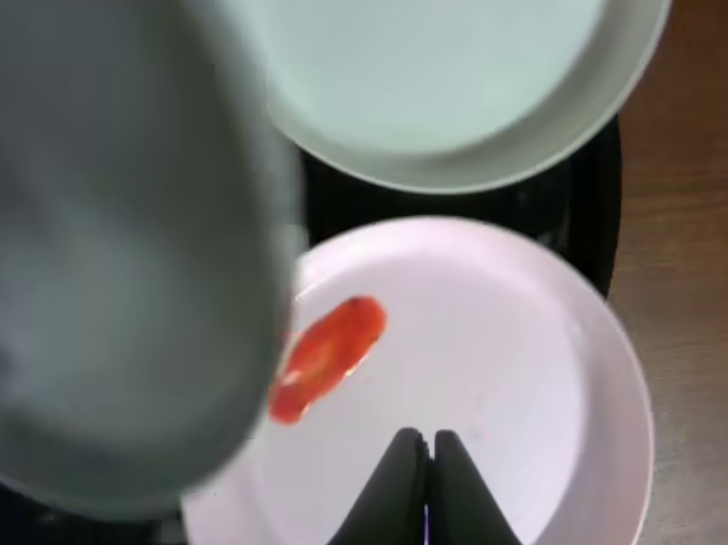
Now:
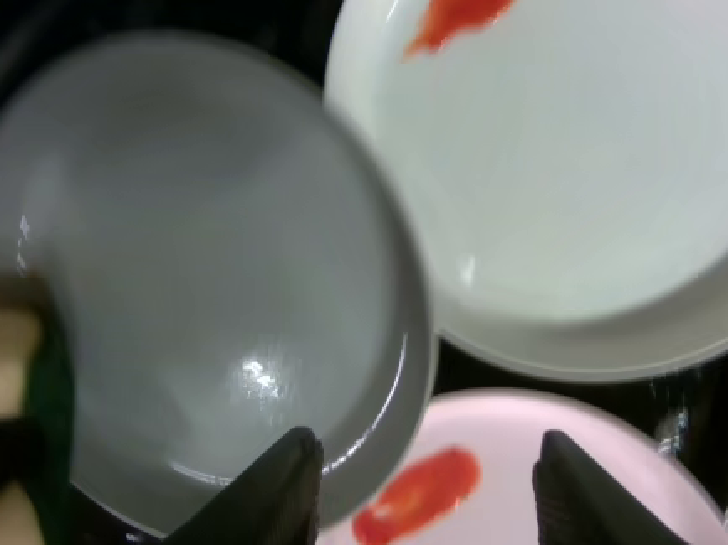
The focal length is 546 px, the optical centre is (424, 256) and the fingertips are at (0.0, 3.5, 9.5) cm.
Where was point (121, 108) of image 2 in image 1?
out of view
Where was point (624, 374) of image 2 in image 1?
[501, 184]
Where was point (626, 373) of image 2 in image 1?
[502, 182]
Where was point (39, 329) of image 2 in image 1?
out of view
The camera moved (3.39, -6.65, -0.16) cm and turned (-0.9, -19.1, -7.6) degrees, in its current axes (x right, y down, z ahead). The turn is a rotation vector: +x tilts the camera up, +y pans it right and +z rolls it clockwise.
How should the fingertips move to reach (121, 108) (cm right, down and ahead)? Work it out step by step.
In image 1: out of view, so can't triangulate
Depth ≈ 20.7 cm
Right of the camera = (x - centre x) * depth / focal length = (121 - 424) * 20.7 / 546 = -11.5 cm
Down from the camera = (y - centre y) * depth / focal length = (108 - 256) * 20.7 / 546 = -5.6 cm
Offset = (right, down, depth) - fingertips = (-11.5, -5.6, 20.7) - (0.0, 3.5, 9.5) = (-11.5, -9.1, 11.2) cm
Would the fingertips close on that exact spot? no
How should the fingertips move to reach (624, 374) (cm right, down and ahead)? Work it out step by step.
In image 1: (501, 184)
Lens distortion: small
Corrected for the turn = (501, 184) rotated by (0.9, 19.1, 7.6) degrees = (715, 192)
Disparity in y = 192 - 374 = -182 px
Pixels from centre = 192 - 256 = -64 px
Depth = (focal length * move down - pixels from centre * move ahead) / disparity = (546 * (-6.65) - (-64) * (-0.16)) / (-182) = (-3630.9 - 10.24) / (-182) = -3641.14 / (-182) = 20.0 cm
Right of the camera = (x - centre x) * depth / focal length = (624 - 424) * 20.0 / 546 = 7.3 cm
Down from the camera = (y - centre y) * depth / focal length = (374 - 256) * 20.0 / 546 = 4.3 cm
Offset = (right, down, depth) - fingertips = (7.3, 4.3, 20.0) - (0.0, 3.5, 9.5) = (7.3, 0.8, 10.5) cm
Would the fingertips close on that exact spot? no
